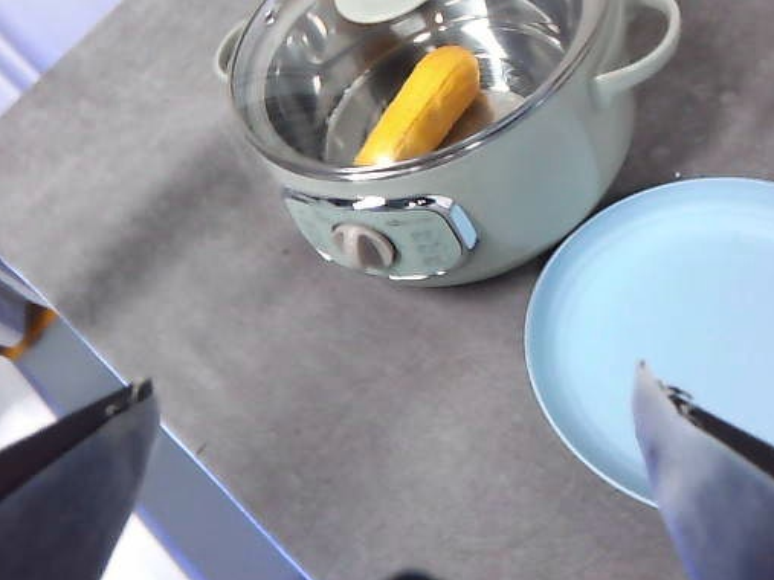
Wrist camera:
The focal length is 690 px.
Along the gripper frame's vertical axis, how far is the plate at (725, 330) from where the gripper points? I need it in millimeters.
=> 102 mm down.
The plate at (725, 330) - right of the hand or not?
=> yes
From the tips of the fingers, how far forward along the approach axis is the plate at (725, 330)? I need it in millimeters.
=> Roughly 233 mm.
